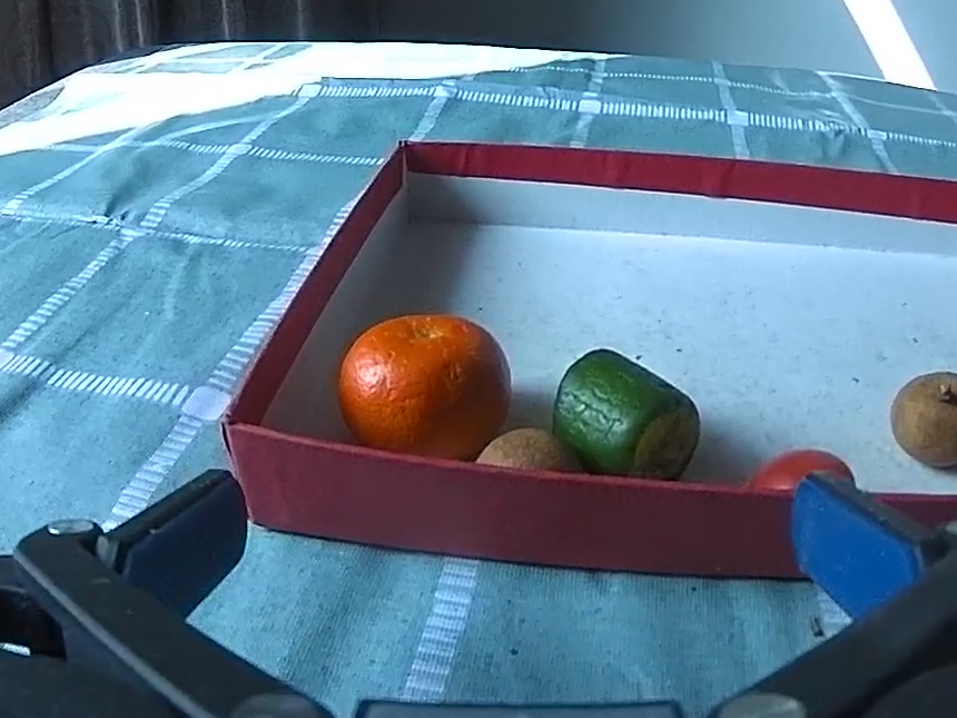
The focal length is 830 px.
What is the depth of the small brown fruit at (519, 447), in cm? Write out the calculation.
Real size ~ 2.0 cm
Edge pixels: (487, 444), (571, 453)
Apparent size = sqrt((571 - 487)**2 + (453 - 444)**2) = 84 px
Depth = focal length * real size / apparent size = 830 * 2.0 / 84 = 19.8 cm
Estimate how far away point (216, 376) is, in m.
0.248
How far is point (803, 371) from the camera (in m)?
0.257
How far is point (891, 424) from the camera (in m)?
0.220
